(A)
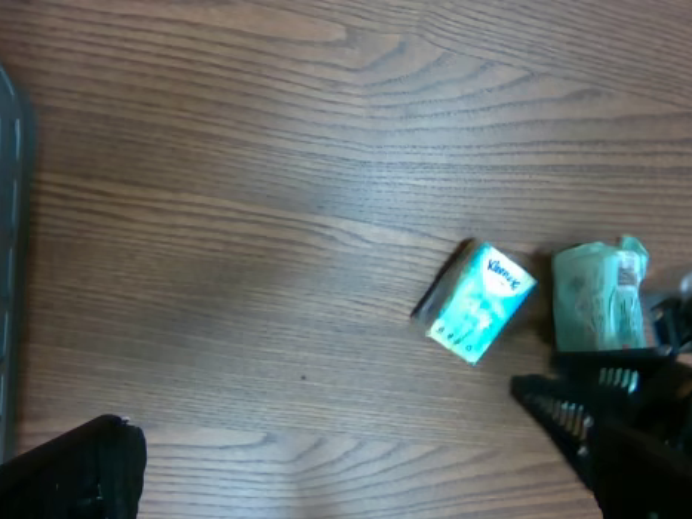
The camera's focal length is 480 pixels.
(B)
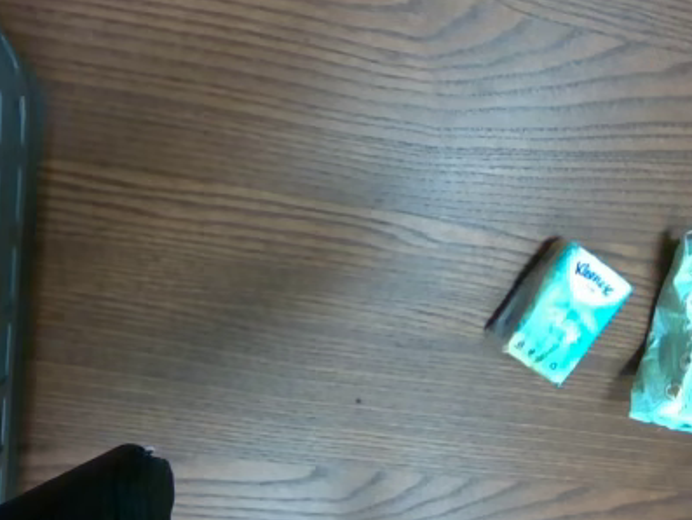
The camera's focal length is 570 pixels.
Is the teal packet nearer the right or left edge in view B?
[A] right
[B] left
A
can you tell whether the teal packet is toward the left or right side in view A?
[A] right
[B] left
A
